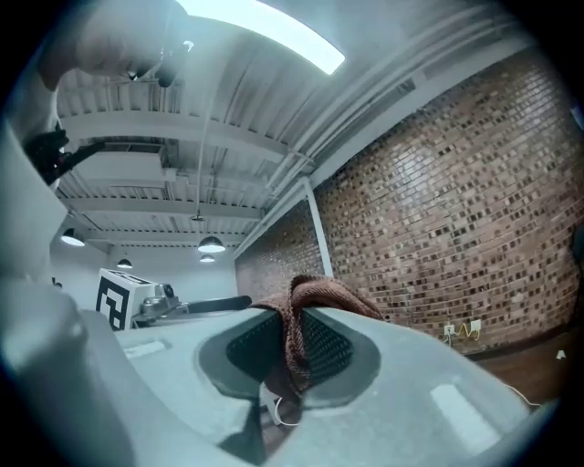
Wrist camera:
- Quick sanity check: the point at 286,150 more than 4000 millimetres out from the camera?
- no
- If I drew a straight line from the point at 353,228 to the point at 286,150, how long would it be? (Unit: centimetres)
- 138.9 centimetres
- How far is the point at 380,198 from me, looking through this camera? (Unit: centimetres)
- 125.4 centimetres
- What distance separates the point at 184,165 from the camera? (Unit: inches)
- 65.1 inches
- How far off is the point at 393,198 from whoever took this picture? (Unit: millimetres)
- 1139 millimetres
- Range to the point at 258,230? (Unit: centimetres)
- 354.8 centimetres
